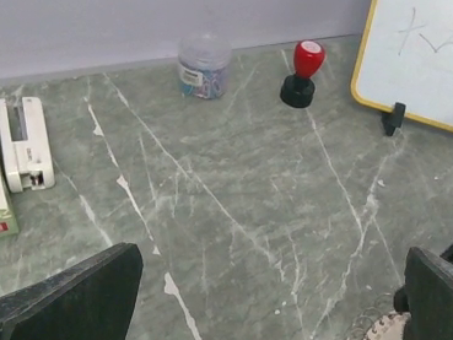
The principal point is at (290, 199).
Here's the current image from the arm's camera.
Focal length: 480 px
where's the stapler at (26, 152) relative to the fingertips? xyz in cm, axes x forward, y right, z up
26.8, -23.2, 6.0
